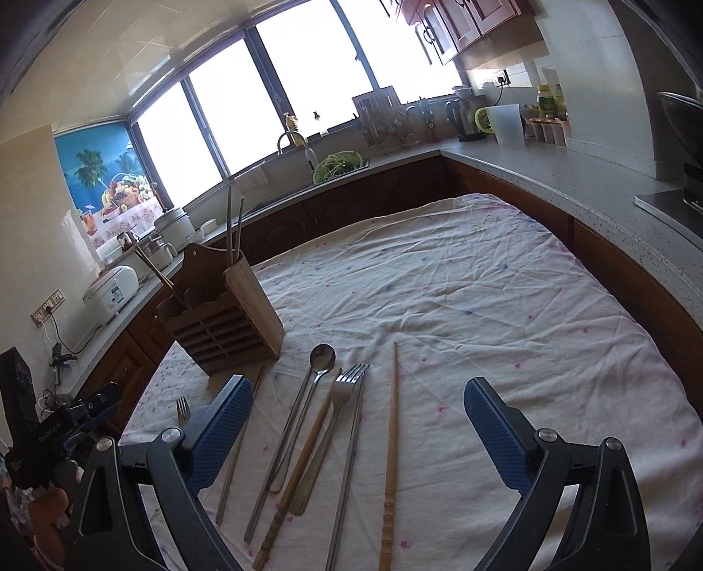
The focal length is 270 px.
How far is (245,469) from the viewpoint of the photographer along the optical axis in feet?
0.70

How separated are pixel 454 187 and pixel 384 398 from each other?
112.0 centimetres

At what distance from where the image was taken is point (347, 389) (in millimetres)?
258

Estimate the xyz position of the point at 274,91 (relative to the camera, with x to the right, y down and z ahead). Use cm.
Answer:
(-56.0, -142.0, 156.4)

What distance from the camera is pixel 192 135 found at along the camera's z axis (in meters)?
1.73

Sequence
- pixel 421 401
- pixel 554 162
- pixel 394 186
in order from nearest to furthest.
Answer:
pixel 421 401
pixel 554 162
pixel 394 186

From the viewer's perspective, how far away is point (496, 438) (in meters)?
0.07

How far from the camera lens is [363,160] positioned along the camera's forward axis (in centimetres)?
152.7

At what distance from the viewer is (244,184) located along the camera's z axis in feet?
5.76

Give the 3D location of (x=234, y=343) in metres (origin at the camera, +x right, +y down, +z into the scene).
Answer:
(-0.160, 0.077, 0.342)

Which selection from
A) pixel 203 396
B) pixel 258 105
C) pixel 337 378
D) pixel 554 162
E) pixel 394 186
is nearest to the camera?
pixel 337 378

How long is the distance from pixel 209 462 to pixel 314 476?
0.548 ft

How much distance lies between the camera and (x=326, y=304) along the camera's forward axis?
42.0 cm

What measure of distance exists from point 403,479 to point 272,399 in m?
0.18

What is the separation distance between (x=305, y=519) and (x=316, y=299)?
1.096 feet

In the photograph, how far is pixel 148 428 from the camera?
12.12 inches

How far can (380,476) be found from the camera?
0.17m

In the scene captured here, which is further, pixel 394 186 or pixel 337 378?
pixel 394 186

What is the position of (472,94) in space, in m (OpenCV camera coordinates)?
(0.811, -1.323, 1.395)

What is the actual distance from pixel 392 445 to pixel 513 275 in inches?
10.00

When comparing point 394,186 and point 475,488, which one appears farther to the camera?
point 394,186

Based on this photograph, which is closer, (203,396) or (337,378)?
(337,378)

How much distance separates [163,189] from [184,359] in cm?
226.7
